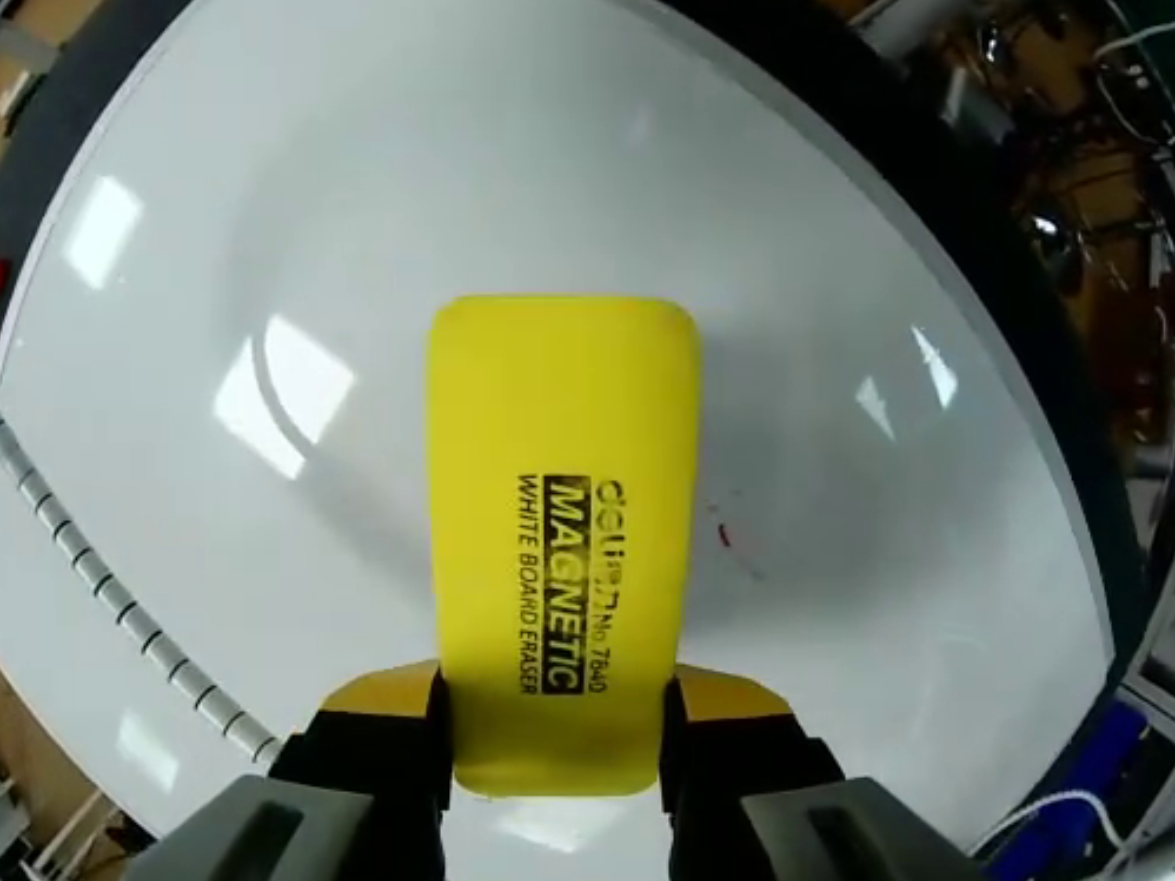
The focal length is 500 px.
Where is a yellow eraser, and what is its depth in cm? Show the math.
Position in the image: (561, 396)
Edge pixels: (434, 546), (688, 546)
Span in the image = 688 - 434 = 254 px
True span ≈ 4.4 cm
Distance = focal length * true span / span in the image = 500 * 4.4 / 254 = 8.7 cm
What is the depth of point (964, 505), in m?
0.171
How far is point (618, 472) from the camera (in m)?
0.081
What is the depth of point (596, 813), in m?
0.186
